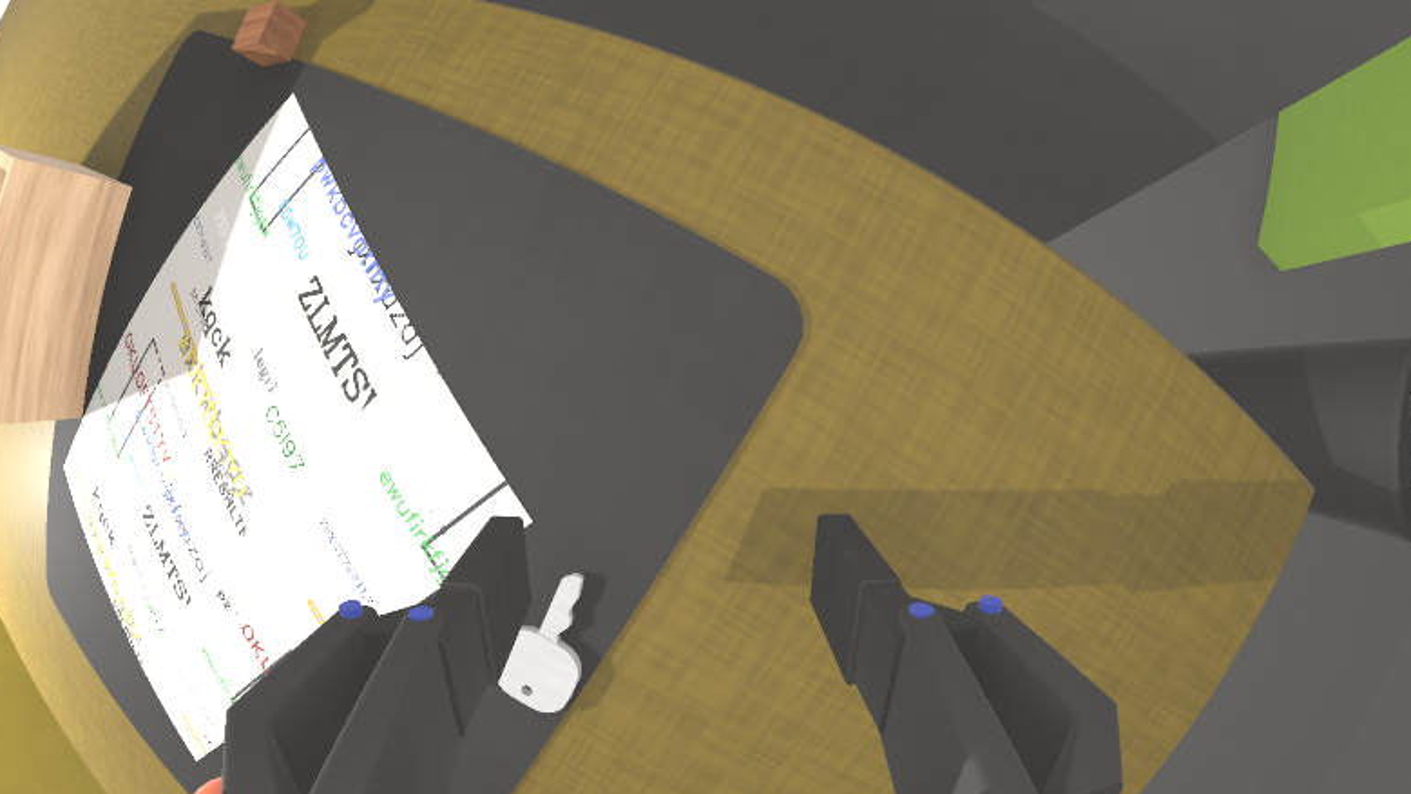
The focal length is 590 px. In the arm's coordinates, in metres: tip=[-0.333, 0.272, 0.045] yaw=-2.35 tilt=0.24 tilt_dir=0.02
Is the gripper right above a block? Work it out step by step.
Block: at (268, 33)
Going straight down, the gripper lands at: (682, 544)
Offset right in the image ~ -0.171 m
Offset up in the image ~ 0.203 m
Image right, in the arm's axes = (cos(yaw), sin(yaw)) = (cos(-2.35), sin(-2.35)) = (-0.703, -0.711)
Image up, in the arm's axes = (-sin(yaw), cos(yaw)) = (0.711, -0.703)
Move = offset right * image right + offset up * image up = -0.171 * (-0.703, -0.711) + 0.203 * (0.711, -0.703) = (0.265, -0.021) m
Goal = tip + move = (-0.333, 0.272) + (0.265, -0.021) = (-0.068, 0.251) m
Distance to move = sqrt(0.265**2 + (-0.021)**2) = 0.266 m
Lined up (within 0.02 m)? 0.266 >= 0.02, so no
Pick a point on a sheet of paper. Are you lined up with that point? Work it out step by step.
Sheet of paper: at (270, 441)
Going straight down, the gripper lands at: (682, 544)
Offset right in the image ~ -0.163 m
Offset up in the image ~ 0.029 m
Image right, in the arm's axes = (cos(yaw), sin(yaw)) = (cos(-2.35), sin(-2.35)) = (-0.703, -0.711)
Image up, in the arm's axes = (-sin(yaw), cos(yaw)) = (0.711, -0.703)
Move = offset right * image right + offset up * image up = -0.163 * (-0.703, -0.711) + 0.029 * (0.711, -0.703) = (0.135, 0.096) m
Goal = tip + move = (-0.333, 0.272) + (0.135, 0.096) = (-0.198, 0.368) m
Distance to move = sqrt(0.135**2 + 0.096**2) = 0.166 m
Lined up (within 0.02 m)? 0.166 >= 0.02, so no
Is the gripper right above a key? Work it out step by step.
Key: at (546, 655)
Going straight down, the gripper lands at: (682, 544)
Offset right in the image ~ -0.043 m
Offset up in the image ~ -0.039 m
Image right, in the arm's axes = (cos(yaw), sin(yaw)) = (cos(-2.35), sin(-2.35)) = (-0.703, -0.711)
Image up, in the arm's axes = (-sin(yaw), cos(yaw)) = (0.711, -0.703)
Move = offset right * image right + offset up * image up = -0.043 * (-0.703, -0.711) + (-0.039) * (0.711, -0.703) = (0.002, 0.058) m
Goal = tip + move = (-0.333, 0.272) + (0.002, 0.058) = (-0.331, 0.330) m
Distance to move = sqrt(0.002**2 + 0.058**2) = 0.058 m
Lined up (within 0.02 m)? 0.058 >= 0.02, so no
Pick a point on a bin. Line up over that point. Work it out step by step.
Bin: at (44, 290)
Going straight down, the gripper lands at: (682, 544)
Offset right in the image ~ -0.336 m
Offset up in the image ~ 0.111 m
Image right, in the arm's axes = (cos(yaw), sin(yaw)) = (cos(-2.35), sin(-2.35)) = (-0.703, -0.711)
Image up, in the arm's axes = (-sin(yaw), cos(yaw)) = (0.711, -0.703)
Move = offset right * image right + offset up * image up = -0.336 * (-0.703, -0.711) + 0.111 * (0.711, -0.703) = (0.315, 0.161) m
Goal = tip + move = (-0.333, 0.272) + (0.315, 0.161) = (-0.018, 0.433) m
Distance to move = sqrt(0.315**2 + 0.161**2) = 0.354 m
Lined up before the move (within 0.02 m)? 0.354 >= 0.02, so no
